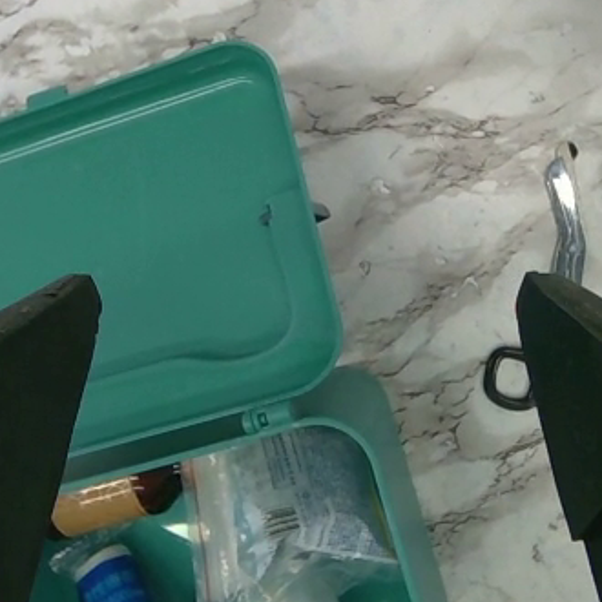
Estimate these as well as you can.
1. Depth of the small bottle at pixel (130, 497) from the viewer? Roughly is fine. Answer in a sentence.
Seen from the camera, the small bottle at pixel (130, 497) lies at a depth of 0.36 m.
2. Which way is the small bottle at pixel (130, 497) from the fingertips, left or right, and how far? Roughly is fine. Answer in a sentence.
The left/right displacement of the small bottle at pixel (130, 497) relative to the tool tip is 0.10 m to the left.
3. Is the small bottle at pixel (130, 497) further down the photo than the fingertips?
Yes.
